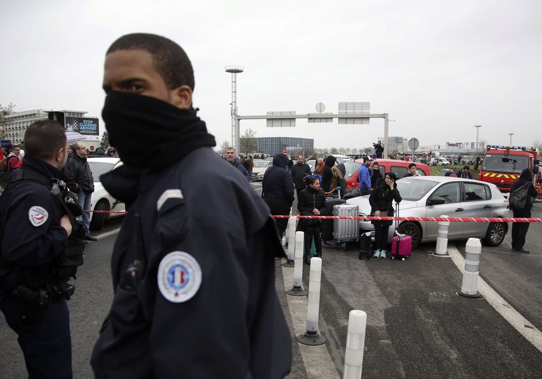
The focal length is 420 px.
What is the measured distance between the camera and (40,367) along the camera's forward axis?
243 centimetres

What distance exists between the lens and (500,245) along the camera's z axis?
10.4 metres

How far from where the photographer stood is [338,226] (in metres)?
8.93

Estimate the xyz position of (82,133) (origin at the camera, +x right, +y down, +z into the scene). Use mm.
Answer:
(-14718, -4357, 32469)

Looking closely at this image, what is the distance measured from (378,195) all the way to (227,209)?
8.05m

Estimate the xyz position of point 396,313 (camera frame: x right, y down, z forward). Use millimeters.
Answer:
(1659, 1637, 5484)

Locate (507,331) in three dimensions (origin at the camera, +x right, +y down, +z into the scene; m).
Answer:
(2.88, 1.73, 5.04)

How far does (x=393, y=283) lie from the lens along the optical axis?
6844 millimetres

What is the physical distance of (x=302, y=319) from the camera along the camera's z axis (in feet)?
17.1

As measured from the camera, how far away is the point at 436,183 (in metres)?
9.87

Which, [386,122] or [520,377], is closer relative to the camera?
[520,377]

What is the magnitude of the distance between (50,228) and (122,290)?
1.70 meters

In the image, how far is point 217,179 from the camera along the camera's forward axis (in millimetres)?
1127

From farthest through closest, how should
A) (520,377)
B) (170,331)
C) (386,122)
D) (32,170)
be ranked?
(386,122), (520,377), (32,170), (170,331)

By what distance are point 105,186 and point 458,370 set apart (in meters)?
3.97

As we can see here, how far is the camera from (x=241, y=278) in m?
1.08

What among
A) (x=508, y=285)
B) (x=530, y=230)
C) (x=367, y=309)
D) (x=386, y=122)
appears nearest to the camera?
(x=367, y=309)

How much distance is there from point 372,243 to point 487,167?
14.8 meters

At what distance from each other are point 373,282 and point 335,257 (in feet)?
5.83

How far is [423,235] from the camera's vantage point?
930 cm

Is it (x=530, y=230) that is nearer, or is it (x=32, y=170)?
(x=32, y=170)

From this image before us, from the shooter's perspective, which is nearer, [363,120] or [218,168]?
[218,168]

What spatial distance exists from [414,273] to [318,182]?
8.28 feet
